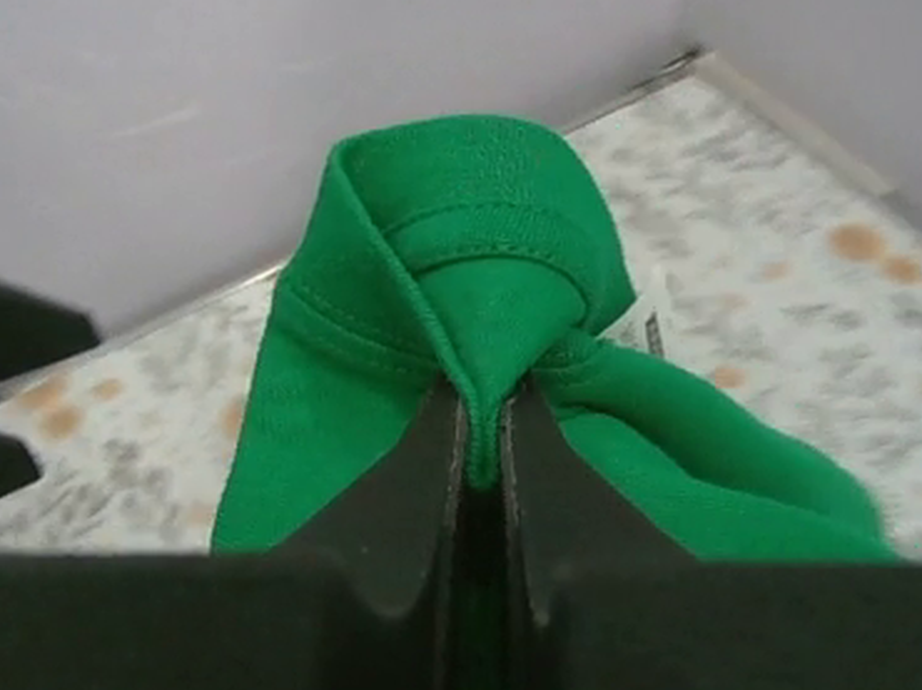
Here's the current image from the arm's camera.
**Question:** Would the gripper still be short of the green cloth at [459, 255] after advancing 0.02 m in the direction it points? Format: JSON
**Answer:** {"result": false}

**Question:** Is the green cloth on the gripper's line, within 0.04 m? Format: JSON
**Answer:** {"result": true}

